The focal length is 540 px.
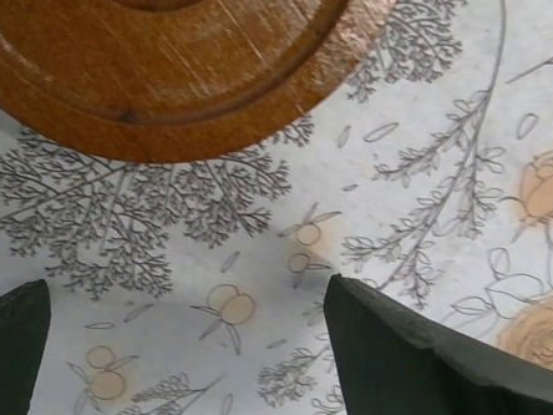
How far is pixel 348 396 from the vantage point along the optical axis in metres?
0.13

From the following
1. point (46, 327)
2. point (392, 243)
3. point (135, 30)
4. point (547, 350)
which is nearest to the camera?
point (135, 30)

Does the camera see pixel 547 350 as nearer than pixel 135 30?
No

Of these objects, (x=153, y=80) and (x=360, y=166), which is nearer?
(x=153, y=80)

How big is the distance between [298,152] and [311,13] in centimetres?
3.5

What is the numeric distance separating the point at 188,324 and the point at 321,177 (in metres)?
0.06

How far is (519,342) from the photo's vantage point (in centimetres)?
18.1

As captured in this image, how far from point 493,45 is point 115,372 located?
0.449ft

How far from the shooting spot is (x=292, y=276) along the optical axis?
0.16 meters

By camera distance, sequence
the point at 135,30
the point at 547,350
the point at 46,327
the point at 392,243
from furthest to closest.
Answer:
the point at 547,350 > the point at 392,243 > the point at 46,327 > the point at 135,30

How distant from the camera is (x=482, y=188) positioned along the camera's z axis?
15.7cm

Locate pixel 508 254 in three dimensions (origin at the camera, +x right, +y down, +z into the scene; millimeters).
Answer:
(67, 14, 167)

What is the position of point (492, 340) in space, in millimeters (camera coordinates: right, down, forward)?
(67, 42, 179)

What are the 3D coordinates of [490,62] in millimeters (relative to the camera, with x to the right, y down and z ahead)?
(52, -36, 143)

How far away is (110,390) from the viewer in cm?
15.9

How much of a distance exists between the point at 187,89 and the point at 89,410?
107mm

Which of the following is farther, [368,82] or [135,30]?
[368,82]

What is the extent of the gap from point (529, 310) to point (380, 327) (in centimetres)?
8.8

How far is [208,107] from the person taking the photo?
0.407 ft

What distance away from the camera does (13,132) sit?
0.411 feet

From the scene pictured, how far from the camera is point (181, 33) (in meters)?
0.12

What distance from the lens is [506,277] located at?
0.558 ft

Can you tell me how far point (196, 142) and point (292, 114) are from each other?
0.02 meters
